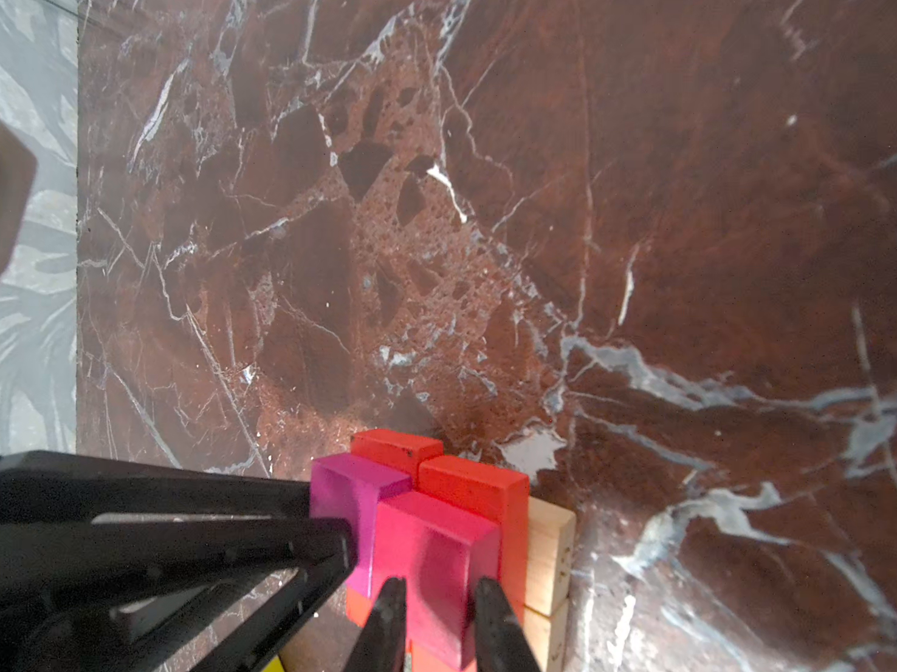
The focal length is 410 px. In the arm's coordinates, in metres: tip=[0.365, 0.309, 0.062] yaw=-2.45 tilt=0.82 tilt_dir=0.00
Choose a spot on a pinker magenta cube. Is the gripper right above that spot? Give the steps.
Pinker magenta cube: pixel (435, 537)
Spot straight below the gripper: (439, 590)
Error right in the image: about -0.002 m
Error up in the image: about 0.012 m
Image right, in the arm's axes = (cos(yaw), sin(yaw)) = (cos(-2.45), sin(-2.45)) = (-0.770, -0.638)
Image up, in the arm's axes = (-sin(yaw), cos(yaw)) = (0.638, -0.770)
Move = error right * image right + error up * image up = -0.002 * (-0.770, -0.638) + 0.012 * (0.638, -0.770) = (0.009, -0.008) m
Target = tip + move = (0.365, 0.309) + (0.009, -0.008) = (0.374, 0.301) m
Length of the move = sqrt(0.009^2 + (-0.008)^2) = 0.012 m
Lined up (within 0.02 m)? 0.012 < 0.02, so yes
